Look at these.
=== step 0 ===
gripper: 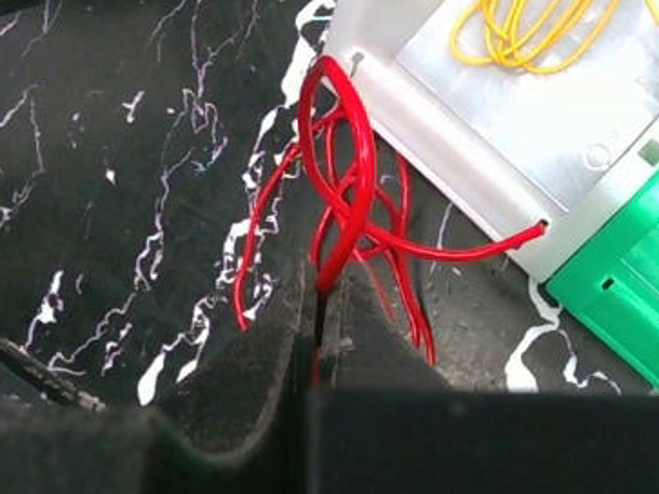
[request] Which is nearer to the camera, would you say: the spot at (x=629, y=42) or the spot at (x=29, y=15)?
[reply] The spot at (x=629, y=42).
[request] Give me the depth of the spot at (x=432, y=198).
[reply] Roughly 33.1 cm.
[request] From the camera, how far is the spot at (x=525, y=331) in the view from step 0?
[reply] Roughly 32.1 cm.
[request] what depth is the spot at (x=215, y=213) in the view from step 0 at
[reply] Roughly 36.1 cm.
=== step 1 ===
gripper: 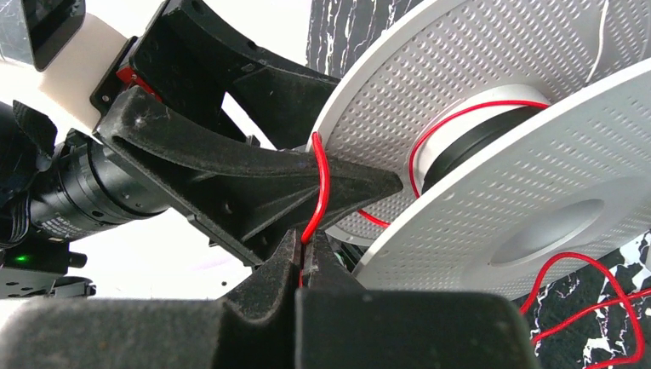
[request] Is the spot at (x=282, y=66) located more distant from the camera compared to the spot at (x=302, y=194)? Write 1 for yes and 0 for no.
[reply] 1
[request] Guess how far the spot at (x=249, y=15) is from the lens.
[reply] Roughly 65.4 cm.
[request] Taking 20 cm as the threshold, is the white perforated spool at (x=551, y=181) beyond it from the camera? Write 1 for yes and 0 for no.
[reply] 0
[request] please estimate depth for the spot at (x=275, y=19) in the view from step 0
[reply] Roughly 35.0 cm.
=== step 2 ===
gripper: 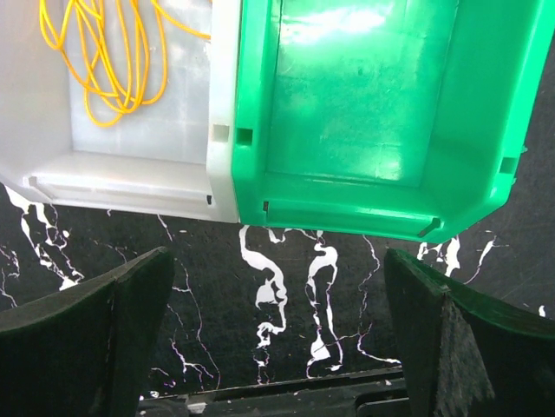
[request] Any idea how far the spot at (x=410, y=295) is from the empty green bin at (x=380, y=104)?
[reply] Roughly 14.3 cm.
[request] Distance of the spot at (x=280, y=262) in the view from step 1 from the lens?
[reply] Roughly 10.3 cm.
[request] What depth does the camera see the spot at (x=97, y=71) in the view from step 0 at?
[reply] Roughly 37.8 cm.
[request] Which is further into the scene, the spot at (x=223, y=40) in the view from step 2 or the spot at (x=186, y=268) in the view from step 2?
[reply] The spot at (x=186, y=268) in the view from step 2.
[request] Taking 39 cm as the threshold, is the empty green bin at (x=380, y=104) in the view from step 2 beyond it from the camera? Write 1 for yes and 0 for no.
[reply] 0
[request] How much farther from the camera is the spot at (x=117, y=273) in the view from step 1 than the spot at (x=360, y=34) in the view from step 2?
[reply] 52.2 cm.
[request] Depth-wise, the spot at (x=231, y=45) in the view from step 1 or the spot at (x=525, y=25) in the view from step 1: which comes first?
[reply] The spot at (x=525, y=25) in the view from step 1.
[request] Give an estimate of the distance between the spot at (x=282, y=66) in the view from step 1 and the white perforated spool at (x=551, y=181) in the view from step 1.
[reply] Roughly 13.6 cm.
